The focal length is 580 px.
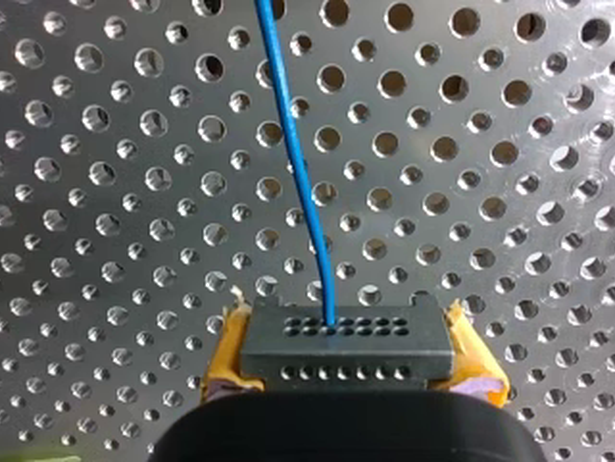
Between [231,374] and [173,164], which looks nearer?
[231,374]

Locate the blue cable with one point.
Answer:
(298, 164)

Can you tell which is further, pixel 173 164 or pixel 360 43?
pixel 173 164

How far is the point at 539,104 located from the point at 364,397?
141 millimetres

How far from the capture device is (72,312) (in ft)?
0.795

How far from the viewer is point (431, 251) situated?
0.712 feet

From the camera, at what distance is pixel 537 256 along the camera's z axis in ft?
0.704

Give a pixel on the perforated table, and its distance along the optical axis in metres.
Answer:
(550, 193), 0.200 metres

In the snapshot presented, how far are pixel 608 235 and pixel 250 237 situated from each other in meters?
0.130

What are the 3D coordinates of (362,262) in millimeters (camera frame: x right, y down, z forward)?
(21, 12, 218)

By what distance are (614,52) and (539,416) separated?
0.147m

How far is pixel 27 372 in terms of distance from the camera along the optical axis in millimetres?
257

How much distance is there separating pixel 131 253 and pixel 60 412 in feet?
0.304

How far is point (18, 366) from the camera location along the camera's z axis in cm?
25.7

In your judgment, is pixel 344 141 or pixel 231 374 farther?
pixel 344 141

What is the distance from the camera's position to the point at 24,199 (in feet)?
0.731

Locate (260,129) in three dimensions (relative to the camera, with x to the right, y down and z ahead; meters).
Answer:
(-0.016, -0.035, 0.202)

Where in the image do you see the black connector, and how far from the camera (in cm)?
[346, 337], 11.3 cm

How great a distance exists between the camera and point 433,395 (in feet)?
0.266

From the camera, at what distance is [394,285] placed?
0.725 ft
